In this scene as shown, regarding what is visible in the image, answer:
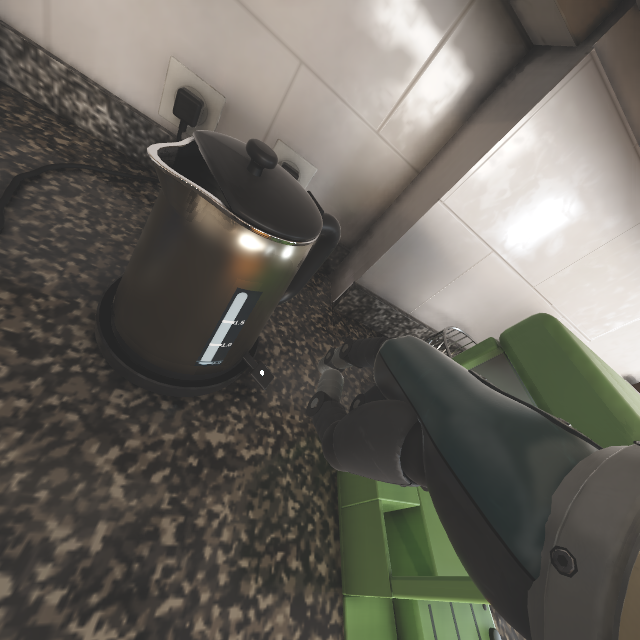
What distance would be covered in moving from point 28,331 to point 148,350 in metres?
0.109

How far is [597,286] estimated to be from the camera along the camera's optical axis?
54.9 centimetres

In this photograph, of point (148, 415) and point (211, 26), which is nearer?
point (148, 415)

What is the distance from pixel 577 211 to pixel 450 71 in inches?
11.72

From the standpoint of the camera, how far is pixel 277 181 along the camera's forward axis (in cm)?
21.6

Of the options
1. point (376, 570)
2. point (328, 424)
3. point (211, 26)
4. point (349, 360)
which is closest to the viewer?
point (328, 424)

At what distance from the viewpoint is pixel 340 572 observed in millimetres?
287

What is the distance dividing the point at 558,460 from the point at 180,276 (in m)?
0.225

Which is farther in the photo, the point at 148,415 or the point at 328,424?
the point at 148,415

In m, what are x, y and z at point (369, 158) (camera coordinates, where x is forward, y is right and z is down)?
(0.483, 0.089, -0.291)

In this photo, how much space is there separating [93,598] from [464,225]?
1.949ft

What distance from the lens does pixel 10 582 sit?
17.0 cm

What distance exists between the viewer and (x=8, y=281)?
0.855ft

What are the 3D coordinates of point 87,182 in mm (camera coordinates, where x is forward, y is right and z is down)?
(384, -333, -197)

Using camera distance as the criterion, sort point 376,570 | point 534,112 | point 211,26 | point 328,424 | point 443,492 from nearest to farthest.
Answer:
point 443,492, point 328,424, point 376,570, point 534,112, point 211,26

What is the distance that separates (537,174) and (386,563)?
53.0 cm

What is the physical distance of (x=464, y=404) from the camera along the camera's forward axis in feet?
0.260

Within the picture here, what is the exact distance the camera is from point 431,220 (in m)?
0.443

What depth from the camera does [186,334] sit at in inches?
9.38

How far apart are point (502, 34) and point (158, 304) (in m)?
0.566

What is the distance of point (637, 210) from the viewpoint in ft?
1.423

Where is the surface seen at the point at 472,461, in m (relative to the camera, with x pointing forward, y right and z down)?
(0.067, 0.038, 0.035)

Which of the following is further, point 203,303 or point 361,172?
point 361,172
